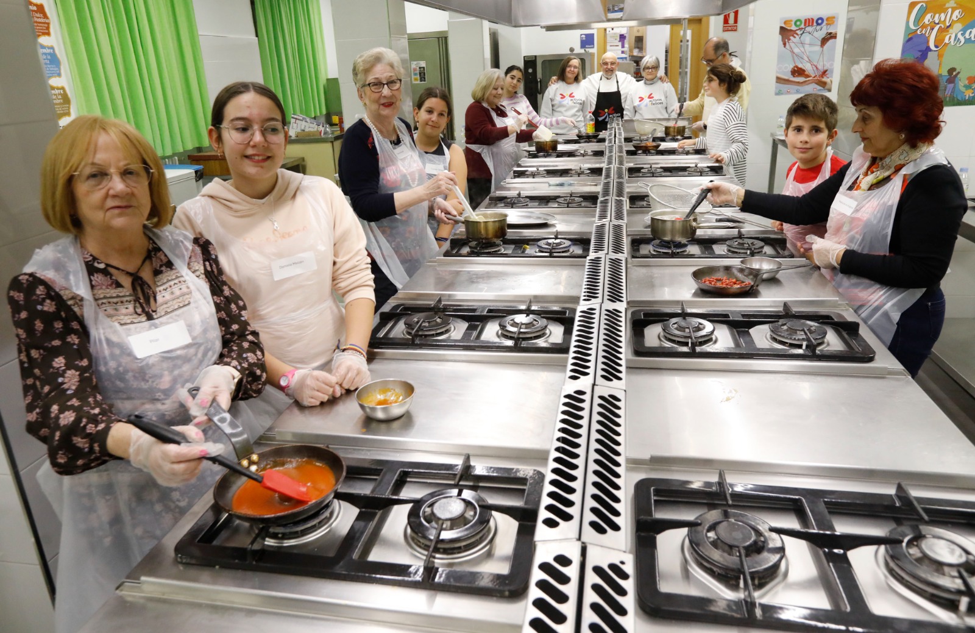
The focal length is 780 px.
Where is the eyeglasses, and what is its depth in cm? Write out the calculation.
Location: (105, 177)
Edge pixels: (71, 175), (151, 175)
Apparent size = 151 - 71 = 80 px
Real size: about 14.6 cm
Distance from the camera = focal length * real size / apparent size = 780 * 14.6 / 80 = 142.3 cm
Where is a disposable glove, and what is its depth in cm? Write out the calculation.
Location: (170, 455)
Edge pixels: (129, 455), (222, 450)
Apparent size = sqrt((222 - 129)^2 + (455 - 450)^2) = 93 px
Real size: about 15.0 cm
Distance from the camera = focal length * real size / apparent size = 780 * 15.0 / 93 = 125.8 cm
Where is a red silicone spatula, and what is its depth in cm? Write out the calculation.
Location: (226, 462)
Edge pixels: (129, 419), (312, 499)
Apparent size = sqrt((312 - 129)^2 + (499 - 419)^2) = 200 px
Real size: about 30.2 cm
Distance from the camera = focal length * real size / apparent size = 780 * 30.2 / 200 = 117.8 cm
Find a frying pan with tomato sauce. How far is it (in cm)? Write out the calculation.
Location: (276, 501)
Edge pixels: (220, 507), (343, 461)
Apparent size = sqrt((343 - 220)^2 + (507 - 461)^2) = 131 px
Real size: about 20.8 cm
Distance from the camera = focal length * real size / apparent size = 780 * 20.8 / 131 = 123.8 cm
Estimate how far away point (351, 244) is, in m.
1.88
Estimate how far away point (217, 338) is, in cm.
158.4
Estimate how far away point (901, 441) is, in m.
1.30
